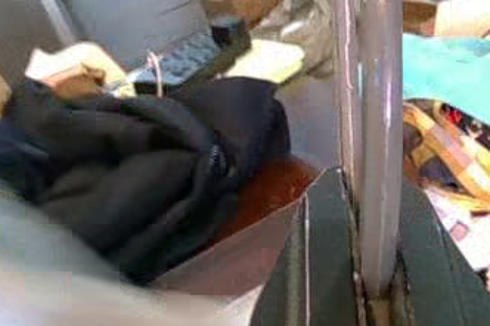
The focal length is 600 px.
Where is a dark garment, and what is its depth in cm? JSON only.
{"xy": [155, 210], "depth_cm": 52.9}
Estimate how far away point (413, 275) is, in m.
0.073
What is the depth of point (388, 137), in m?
0.069
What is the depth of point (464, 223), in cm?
71.3
